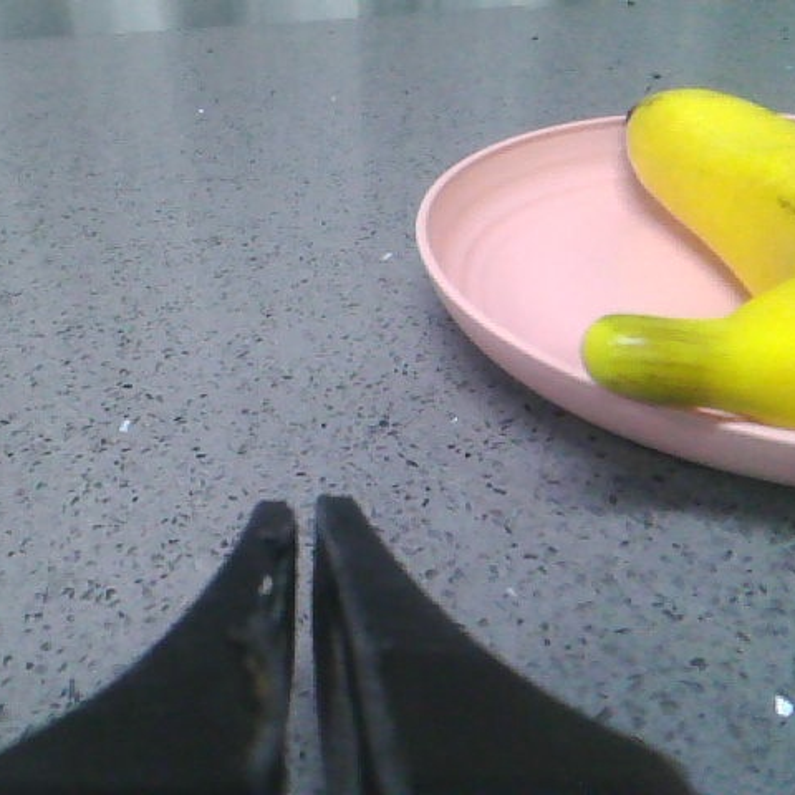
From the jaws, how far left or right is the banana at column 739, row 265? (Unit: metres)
0.131 metres right, more or less.
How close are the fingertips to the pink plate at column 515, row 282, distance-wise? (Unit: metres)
0.176 metres away.
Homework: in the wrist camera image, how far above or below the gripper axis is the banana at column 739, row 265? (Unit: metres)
Move 0.014 metres up.
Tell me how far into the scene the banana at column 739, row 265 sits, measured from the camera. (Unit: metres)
I'd say 0.241 metres.
